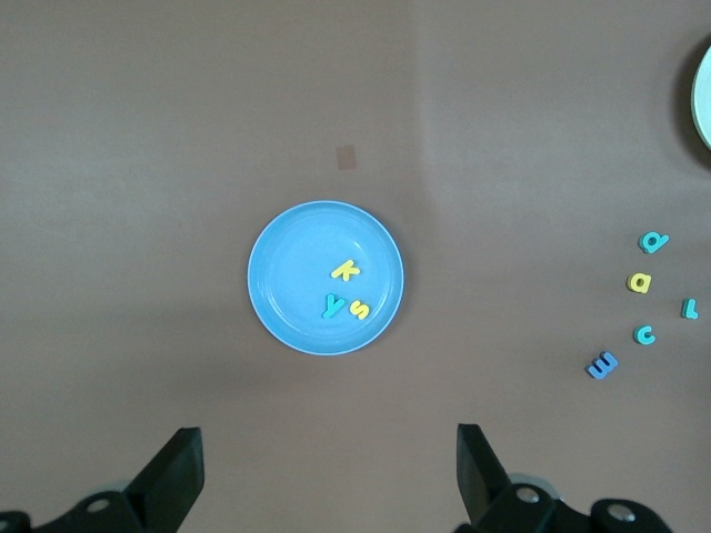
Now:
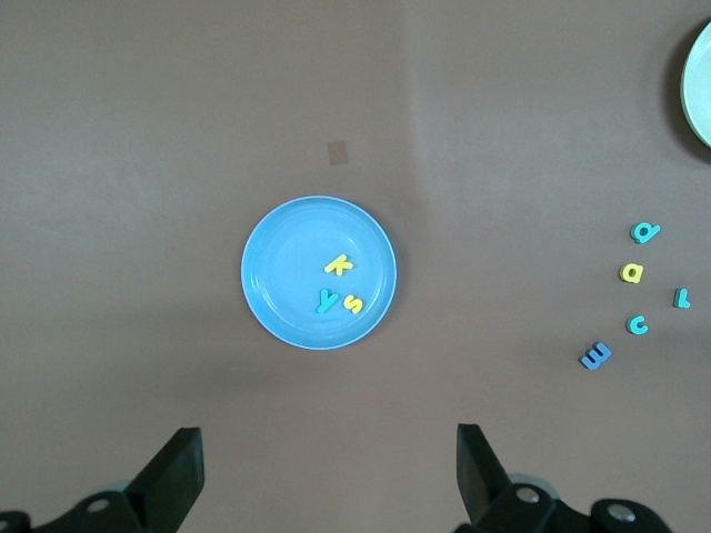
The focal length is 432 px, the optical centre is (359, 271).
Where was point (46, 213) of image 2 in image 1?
[52, 214]
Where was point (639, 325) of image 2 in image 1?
[646, 335]
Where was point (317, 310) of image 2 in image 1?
[323, 315]
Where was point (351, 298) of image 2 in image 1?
[358, 303]
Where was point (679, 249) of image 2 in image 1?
[687, 259]
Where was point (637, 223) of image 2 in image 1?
[645, 233]
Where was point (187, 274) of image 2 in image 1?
[192, 277]
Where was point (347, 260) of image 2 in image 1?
[354, 265]
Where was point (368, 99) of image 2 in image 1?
[378, 104]
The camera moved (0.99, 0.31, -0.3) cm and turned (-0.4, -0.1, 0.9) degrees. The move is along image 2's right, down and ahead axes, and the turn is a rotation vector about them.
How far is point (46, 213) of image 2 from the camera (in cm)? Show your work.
In image 1: (52, 214)
Lens distortion: small
With the camera's turn undone = (52, 214) rotated by (0.4, 0.1, -0.9) degrees = (52, 216)
Parallax in x = 52 − 46 = 6 px, too small to triangulate
Depth ≈ 56.5 cm
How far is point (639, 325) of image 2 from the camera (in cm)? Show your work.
In image 1: (646, 335)
Lens distortion: small
With the camera's turn undone = (646, 335) rotated by (0.4, 0.1, -0.9) degrees = (648, 327)
Parallax in x = 648 − 639 = 9 px, too small to triangulate
Depth ≈ 57.5 cm
